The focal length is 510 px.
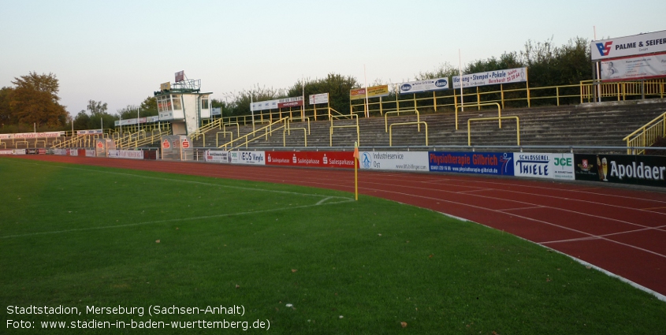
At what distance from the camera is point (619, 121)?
2480 centimetres

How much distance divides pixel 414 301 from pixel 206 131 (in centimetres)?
5400

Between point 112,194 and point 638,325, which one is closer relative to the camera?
point 638,325

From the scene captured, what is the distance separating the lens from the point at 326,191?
18.3 meters

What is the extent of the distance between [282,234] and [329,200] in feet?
17.6

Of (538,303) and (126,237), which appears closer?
(538,303)

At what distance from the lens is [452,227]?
10594 mm

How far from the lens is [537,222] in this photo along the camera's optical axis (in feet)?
39.4

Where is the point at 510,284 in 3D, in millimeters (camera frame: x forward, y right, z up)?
(6551, 2284, -1512)

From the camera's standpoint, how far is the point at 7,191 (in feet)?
65.7

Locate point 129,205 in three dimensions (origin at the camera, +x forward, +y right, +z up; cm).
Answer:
(1552, -620, -115)

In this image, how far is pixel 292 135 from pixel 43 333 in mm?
39058

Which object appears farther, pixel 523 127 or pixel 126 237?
pixel 523 127

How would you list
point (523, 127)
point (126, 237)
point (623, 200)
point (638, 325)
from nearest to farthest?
1. point (638, 325)
2. point (126, 237)
3. point (623, 200)
4. point (523, 127)

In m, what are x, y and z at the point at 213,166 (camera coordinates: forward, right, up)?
(37.88, -8.86, 0.06)

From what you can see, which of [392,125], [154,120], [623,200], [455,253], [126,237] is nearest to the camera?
[455,253]

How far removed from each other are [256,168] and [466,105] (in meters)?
14.8

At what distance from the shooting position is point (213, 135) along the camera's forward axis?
182 feet

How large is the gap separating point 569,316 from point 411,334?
1819mm

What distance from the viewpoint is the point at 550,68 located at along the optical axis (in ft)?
135

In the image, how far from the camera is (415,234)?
9.85m

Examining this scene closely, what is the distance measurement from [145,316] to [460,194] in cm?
1363

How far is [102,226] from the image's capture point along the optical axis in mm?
11750
